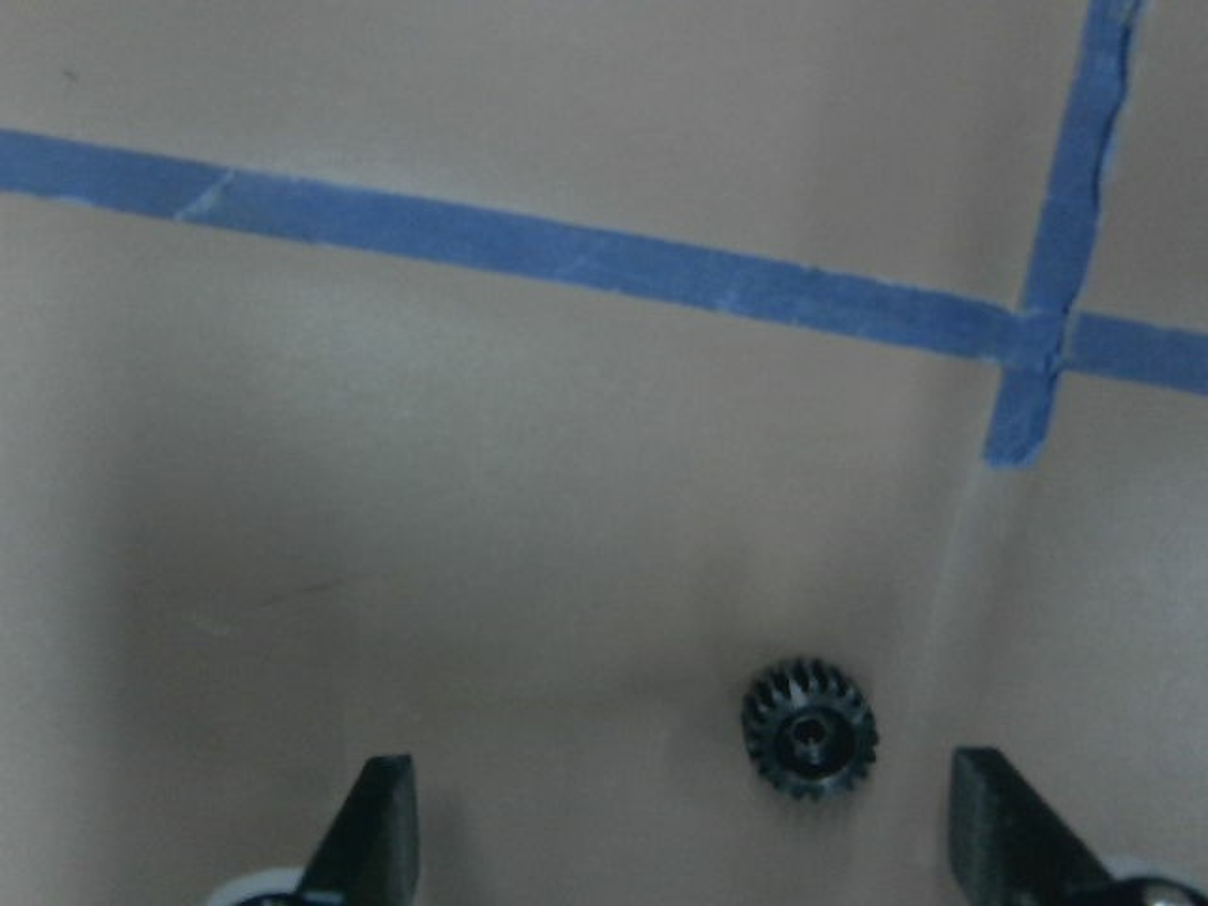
How wide does the hand have to open to take the small black bearing gear @ [806, 718]?
1. 5 cm
2. 2 cm
Answer:
2. 2 cm
So how far away from us is the small black bearing gear @ [806, 718] in this picture?
1. 22 cm
2. 15 cm
Answer:
2. 15 cm
